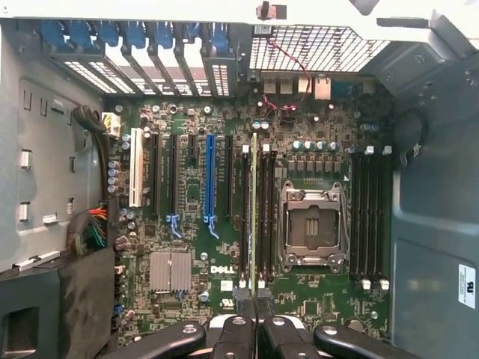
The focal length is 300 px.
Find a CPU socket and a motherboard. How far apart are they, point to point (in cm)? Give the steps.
CPU socket: pixel (311, 228), depth: about 33.4 cm
Motherboard: pixel (242, 194), depth: about 33.5 cm
Offset in the image plane: about 8.8 cm
Depth offset = 33.5 - 33.4 = 0.1 cm
Straight-line distance = sqrt(offset in the image plane^2 + depth offset^2) = sqrt(8.8^2 + 0.1^2) = 8.8 cm
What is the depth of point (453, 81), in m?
0.236
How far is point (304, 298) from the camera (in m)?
0.335
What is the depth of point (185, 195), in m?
0.335
